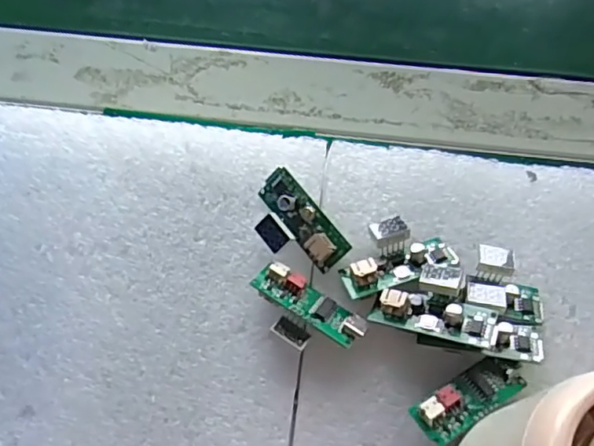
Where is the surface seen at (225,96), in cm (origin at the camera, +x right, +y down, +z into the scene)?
(-3.3, -5.8, 26.2)

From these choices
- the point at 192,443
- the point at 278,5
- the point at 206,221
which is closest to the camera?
the point at 192,443

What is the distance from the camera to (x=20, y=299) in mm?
199

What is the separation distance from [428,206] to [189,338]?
0.095m

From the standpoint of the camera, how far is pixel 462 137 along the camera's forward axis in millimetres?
252

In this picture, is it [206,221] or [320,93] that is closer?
[206,221]

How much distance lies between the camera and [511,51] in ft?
0.897

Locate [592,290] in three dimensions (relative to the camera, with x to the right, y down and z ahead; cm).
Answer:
(10.1, 2.3, 19.7)

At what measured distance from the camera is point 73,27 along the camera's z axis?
279 millimetres

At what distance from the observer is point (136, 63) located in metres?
0.268

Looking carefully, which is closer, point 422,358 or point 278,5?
point 422,358

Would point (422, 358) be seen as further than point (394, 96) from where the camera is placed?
No

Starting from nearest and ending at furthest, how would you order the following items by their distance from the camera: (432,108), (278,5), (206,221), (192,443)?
(192,443) < (206,221) < (432,108) < (278,5)

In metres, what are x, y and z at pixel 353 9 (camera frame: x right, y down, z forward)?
(0.028, -0.105, 0.282)

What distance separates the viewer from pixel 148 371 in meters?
0.189

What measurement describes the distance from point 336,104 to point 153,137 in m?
0.087

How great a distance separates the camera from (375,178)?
8.20 inches

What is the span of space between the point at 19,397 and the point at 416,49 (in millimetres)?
221

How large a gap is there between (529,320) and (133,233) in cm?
13.9

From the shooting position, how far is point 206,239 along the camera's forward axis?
20.4cm

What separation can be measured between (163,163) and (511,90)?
6.28 inches

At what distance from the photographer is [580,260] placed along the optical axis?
20.0 centimetres

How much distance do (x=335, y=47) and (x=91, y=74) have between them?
0.115 m
